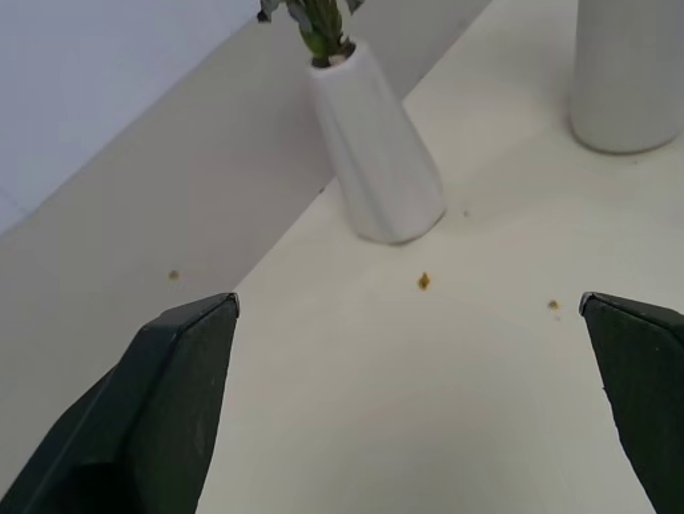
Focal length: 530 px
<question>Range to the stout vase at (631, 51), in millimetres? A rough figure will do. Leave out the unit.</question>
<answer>317</answer>
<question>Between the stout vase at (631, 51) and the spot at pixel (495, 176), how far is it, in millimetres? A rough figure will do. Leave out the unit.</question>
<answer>129</answer>
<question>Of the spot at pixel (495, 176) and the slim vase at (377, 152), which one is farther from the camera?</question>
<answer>spot at pixel (495, 176)</answer>
